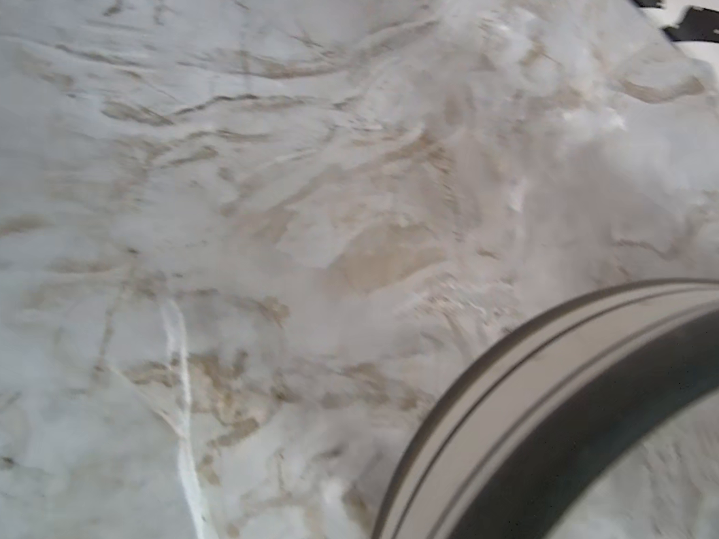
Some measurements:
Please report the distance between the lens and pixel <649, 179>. roughly 29.0 cm
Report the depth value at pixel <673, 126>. roughly 31.0 cm
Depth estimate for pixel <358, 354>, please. roughly 20.5 cm
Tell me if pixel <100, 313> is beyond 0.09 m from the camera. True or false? true
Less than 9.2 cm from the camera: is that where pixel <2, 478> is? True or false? false
